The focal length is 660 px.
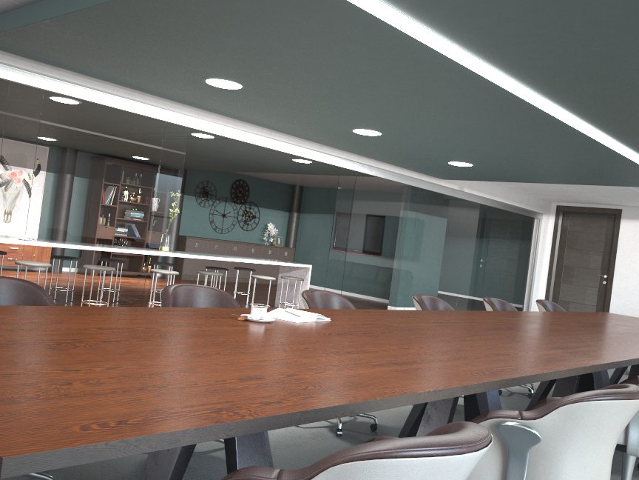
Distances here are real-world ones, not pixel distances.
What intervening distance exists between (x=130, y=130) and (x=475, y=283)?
5.93 meters

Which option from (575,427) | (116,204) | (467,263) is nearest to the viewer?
(575,427)

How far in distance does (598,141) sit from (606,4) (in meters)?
2.63

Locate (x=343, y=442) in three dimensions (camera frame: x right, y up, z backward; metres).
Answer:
(0.13, -1.10, -3.56)

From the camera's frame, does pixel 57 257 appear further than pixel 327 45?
Yes

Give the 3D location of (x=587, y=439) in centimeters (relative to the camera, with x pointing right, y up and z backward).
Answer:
(75, -56, -184)

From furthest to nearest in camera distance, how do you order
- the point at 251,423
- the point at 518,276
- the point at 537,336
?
1. the point at 518,276
2. the point at 537,336
3. the point at 251,423

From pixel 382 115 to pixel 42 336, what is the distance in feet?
11.3

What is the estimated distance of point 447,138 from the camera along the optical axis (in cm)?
539

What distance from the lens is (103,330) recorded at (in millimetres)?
2044

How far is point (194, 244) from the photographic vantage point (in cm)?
1246

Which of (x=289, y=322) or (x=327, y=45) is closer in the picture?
(x=289, y=322)

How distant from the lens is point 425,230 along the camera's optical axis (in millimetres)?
8421

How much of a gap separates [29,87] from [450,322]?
3264 millimetres

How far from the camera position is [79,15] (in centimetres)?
327

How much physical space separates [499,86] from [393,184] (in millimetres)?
4215

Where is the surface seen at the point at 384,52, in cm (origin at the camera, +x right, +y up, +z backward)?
(32, 93, -325)

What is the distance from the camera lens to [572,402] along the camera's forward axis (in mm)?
1811

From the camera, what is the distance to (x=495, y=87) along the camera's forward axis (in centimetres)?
365

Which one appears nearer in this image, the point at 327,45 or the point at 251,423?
the point at 251,423

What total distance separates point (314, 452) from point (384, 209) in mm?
4693

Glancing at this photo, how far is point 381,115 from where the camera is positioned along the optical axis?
482cm

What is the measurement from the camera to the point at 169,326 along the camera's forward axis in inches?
89.7
